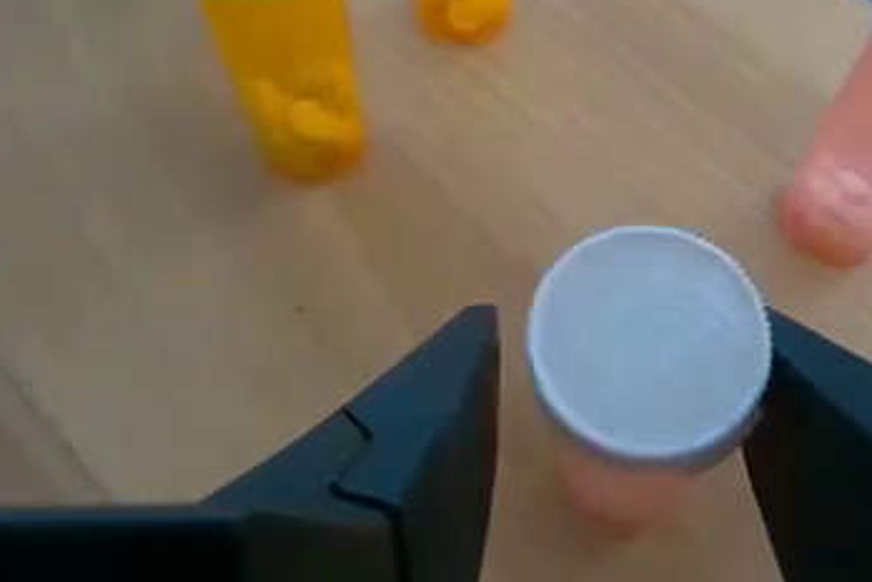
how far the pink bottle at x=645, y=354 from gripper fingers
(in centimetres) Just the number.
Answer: 2.2
